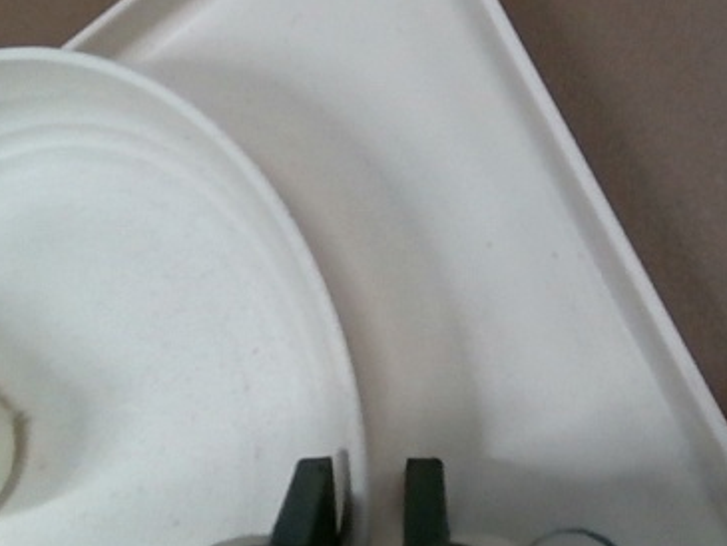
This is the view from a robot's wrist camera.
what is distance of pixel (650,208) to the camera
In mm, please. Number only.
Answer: 145
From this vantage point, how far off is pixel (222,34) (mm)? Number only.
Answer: 193
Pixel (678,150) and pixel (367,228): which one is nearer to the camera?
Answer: pixel (678,150)
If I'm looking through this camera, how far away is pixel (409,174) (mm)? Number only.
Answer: 167
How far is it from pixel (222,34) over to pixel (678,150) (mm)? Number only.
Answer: 114
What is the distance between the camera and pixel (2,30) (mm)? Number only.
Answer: 240
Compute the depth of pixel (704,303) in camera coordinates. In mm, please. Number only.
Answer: 140
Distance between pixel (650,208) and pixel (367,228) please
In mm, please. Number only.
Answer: 60
